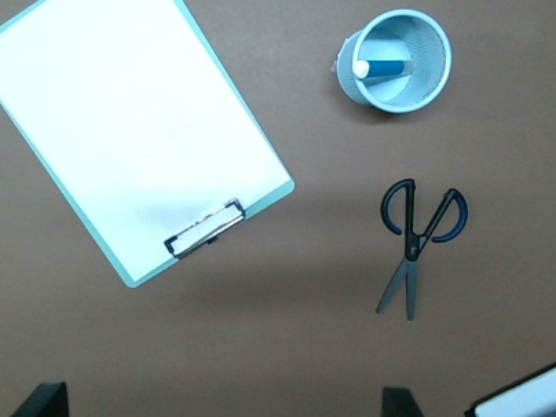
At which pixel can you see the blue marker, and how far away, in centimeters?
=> x=379, y=69, 50.4 centimetres
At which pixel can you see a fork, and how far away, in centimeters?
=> No fork in this image.
